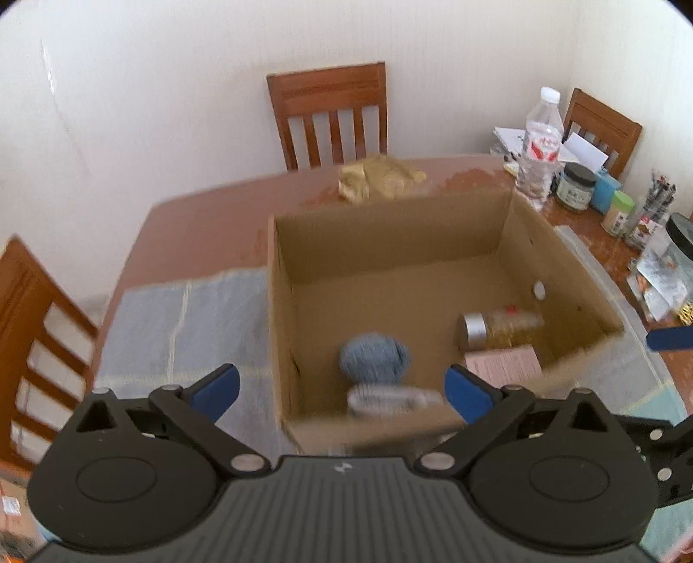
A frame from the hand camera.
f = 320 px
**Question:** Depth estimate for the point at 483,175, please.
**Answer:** Somewhere near 573 mm.

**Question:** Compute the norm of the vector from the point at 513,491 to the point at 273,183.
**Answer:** About 610 mm.

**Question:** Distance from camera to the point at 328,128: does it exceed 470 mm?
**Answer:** Yes

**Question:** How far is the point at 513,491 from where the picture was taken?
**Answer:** Close to 46 mm.

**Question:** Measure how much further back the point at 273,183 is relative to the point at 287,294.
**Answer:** 249 mm.

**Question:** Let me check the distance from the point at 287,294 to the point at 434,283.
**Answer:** I get 178 mm.

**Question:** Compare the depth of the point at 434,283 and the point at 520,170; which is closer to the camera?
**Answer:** That's the point at 434,283.

